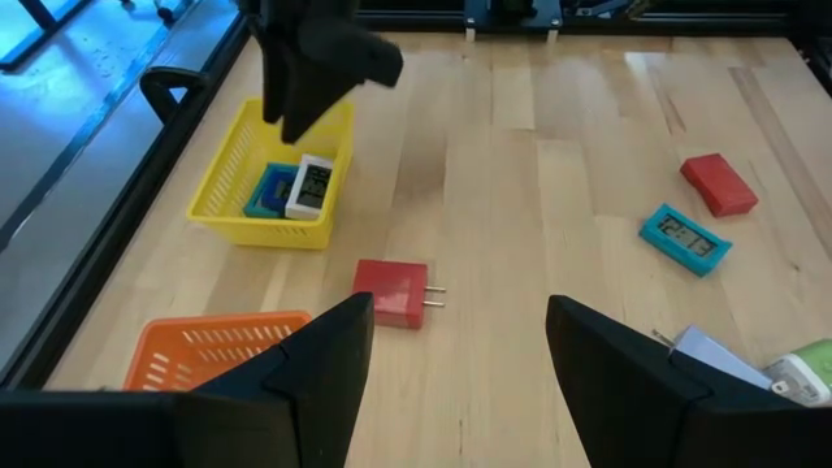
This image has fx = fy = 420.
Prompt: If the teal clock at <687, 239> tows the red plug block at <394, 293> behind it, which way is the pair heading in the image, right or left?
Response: Right.

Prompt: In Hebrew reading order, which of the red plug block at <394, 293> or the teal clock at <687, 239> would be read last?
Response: The red plug block.

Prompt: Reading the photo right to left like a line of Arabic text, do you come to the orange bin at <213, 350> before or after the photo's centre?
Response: After.

